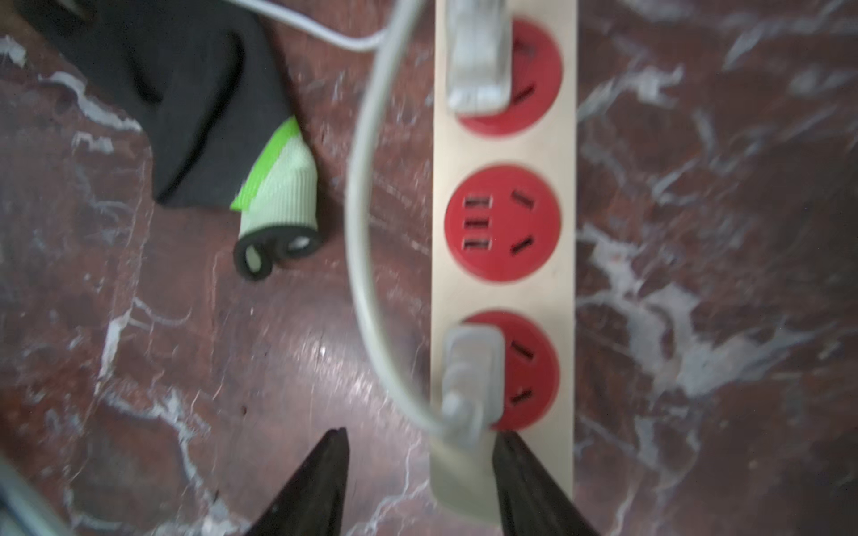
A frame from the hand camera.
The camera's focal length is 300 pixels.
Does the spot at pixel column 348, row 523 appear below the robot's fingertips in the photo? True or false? True
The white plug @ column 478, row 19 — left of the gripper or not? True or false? False
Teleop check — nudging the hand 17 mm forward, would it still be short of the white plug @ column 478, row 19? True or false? True
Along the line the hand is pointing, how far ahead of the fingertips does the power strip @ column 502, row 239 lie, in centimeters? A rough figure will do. 3
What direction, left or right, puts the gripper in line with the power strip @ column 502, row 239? right
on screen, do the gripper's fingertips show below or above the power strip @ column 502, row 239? Below
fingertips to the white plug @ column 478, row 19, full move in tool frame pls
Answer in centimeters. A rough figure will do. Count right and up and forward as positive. 1, 11, 3
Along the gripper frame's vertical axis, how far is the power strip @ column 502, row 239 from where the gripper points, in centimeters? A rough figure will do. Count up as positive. 5
